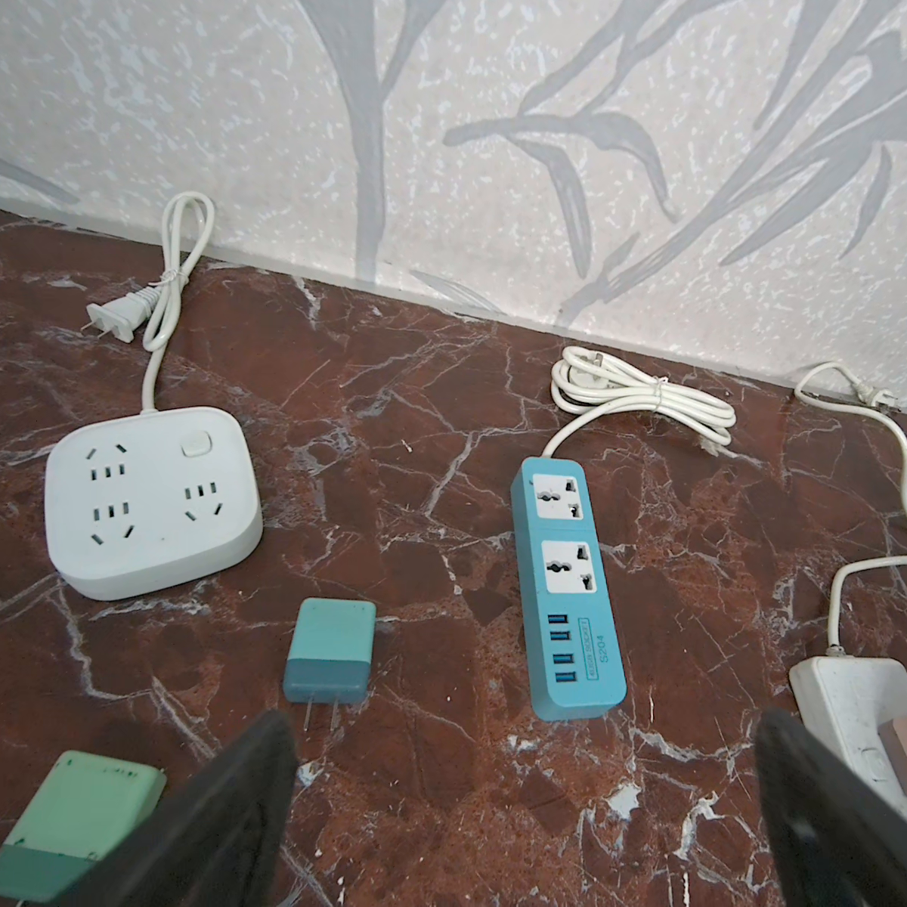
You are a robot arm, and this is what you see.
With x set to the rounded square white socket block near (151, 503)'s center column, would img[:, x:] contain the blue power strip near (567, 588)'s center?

Yes.

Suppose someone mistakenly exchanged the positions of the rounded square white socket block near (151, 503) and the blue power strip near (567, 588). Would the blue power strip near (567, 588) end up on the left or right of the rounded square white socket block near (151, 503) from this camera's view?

Left.

